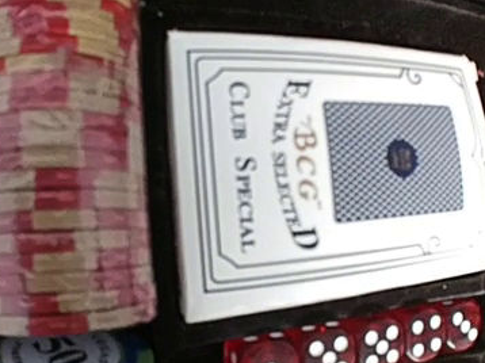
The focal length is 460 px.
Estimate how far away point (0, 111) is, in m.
0.070
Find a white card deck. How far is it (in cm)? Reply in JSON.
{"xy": [329, 183], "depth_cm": 10.2}
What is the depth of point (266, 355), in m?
0.105
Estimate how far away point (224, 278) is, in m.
0.097
